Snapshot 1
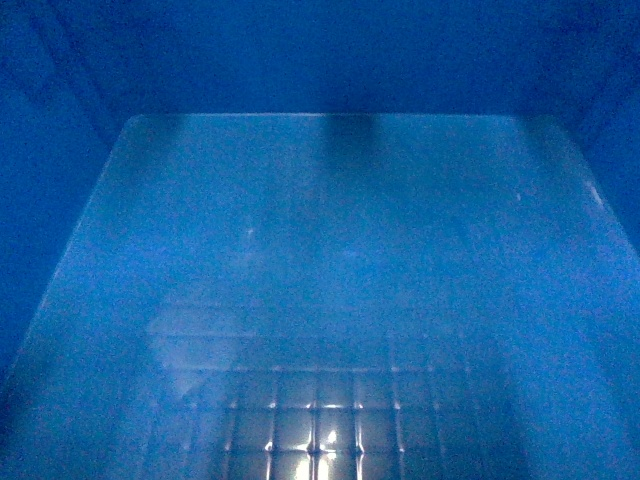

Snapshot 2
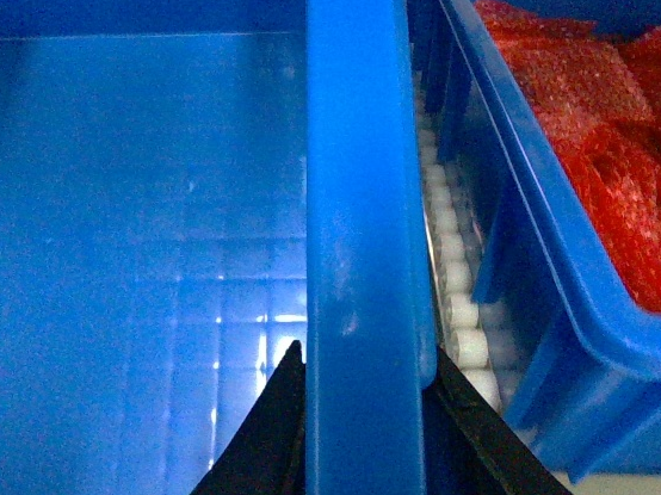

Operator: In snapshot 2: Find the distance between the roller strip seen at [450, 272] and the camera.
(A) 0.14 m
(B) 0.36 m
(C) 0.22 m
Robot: (B) 0.36 m
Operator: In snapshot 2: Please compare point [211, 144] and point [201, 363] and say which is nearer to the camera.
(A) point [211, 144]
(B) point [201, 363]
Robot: (B) point [201, 363]
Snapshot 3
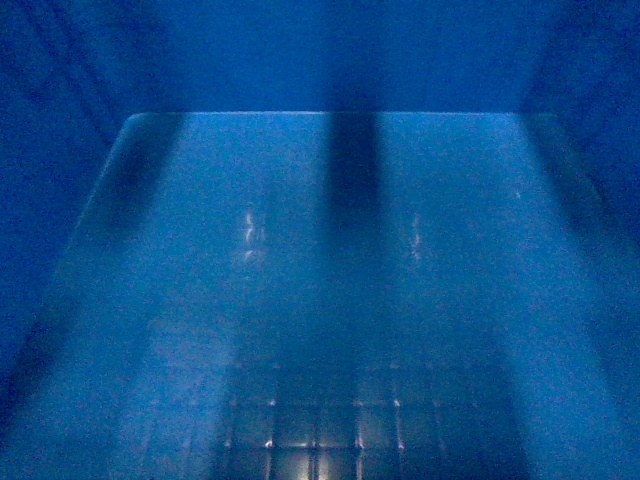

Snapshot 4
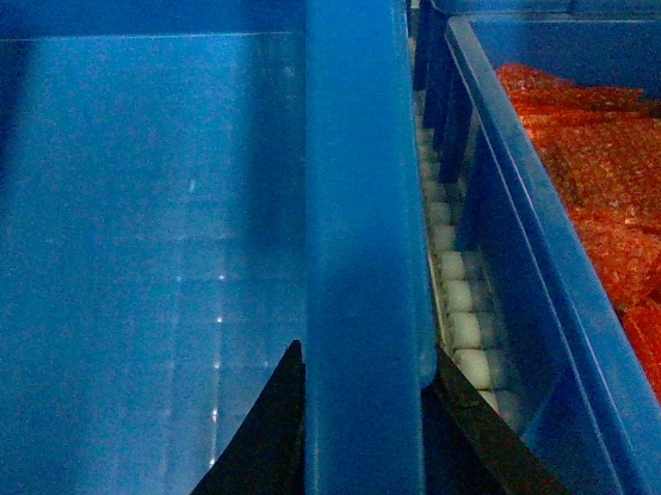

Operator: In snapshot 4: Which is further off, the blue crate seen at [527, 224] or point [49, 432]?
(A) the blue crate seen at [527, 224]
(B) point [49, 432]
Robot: (A) the blue crate seen at [527, 224]
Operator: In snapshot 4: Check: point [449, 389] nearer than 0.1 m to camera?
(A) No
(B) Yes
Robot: (B) Yes
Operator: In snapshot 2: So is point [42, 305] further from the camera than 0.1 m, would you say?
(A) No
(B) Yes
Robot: (B) Yes
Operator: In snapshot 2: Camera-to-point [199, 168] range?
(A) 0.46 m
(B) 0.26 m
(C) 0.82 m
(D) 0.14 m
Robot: (B) 0.26 m
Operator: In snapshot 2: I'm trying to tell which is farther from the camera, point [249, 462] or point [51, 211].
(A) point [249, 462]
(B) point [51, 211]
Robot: (B) point [51, 211]
